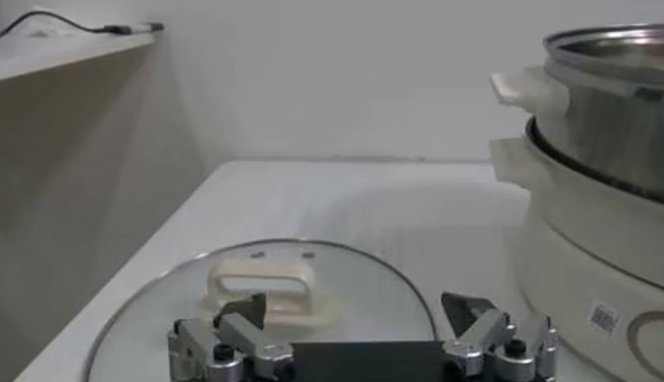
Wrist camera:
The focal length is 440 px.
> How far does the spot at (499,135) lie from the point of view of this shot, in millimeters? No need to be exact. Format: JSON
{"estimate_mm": 688}
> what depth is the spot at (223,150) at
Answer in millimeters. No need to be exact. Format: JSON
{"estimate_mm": 769}
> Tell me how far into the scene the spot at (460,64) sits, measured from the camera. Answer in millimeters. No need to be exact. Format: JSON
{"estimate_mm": 657}
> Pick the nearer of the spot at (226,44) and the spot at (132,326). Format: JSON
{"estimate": "spot at (132,326)"}
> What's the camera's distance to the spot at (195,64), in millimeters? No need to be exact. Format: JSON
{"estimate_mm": 716}
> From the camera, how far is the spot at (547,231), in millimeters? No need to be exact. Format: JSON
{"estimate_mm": 351}
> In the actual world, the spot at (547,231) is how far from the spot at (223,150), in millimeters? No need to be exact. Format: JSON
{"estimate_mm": 562}
